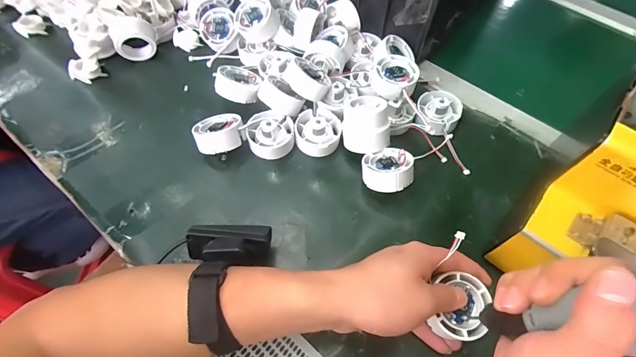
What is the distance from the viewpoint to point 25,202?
0.600 m

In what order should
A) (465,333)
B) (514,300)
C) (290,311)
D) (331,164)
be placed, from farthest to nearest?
(331,164) → (465,333) → (290,311) → (514,300)

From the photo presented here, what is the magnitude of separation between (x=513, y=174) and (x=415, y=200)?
12.7 centimetres

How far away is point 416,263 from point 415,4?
33.2 cm

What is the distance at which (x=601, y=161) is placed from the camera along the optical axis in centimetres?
24.1

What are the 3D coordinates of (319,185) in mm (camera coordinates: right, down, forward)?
(2, 8, 378)

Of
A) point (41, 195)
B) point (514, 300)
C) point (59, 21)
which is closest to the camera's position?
point (514, 300)

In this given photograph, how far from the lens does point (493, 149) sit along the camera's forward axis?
1.323ft

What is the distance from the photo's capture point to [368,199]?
14.43 inches

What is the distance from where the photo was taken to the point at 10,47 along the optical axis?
50.4 centimetres

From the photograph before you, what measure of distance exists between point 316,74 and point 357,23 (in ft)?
0.402

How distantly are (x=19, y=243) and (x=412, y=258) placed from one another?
2.612 feet

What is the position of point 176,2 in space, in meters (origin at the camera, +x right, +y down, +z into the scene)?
(-0.209, -0.261, 0.503)

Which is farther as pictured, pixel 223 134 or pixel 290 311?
pixel 223 134

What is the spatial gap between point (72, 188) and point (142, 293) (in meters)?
0.185

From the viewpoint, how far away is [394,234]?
1.097 feet

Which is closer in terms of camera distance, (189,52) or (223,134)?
(223,134)

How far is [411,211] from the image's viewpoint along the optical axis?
1.166 feet

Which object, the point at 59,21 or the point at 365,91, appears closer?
the point at 365,91

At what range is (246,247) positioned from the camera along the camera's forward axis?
28.3 cm

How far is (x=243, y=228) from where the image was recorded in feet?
0.983

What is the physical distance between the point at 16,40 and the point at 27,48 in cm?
1.5

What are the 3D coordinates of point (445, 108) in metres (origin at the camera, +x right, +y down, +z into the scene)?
(0.156, -0.085, 0.404)
